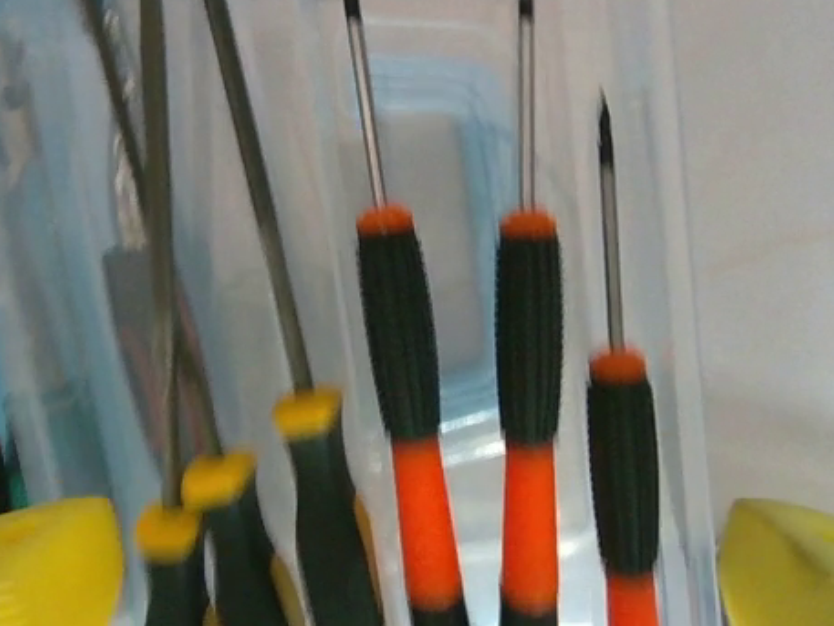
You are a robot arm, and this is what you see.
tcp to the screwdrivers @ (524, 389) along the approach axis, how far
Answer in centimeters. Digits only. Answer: 4.5
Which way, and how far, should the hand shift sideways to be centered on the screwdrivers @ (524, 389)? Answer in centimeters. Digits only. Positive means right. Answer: 2.0
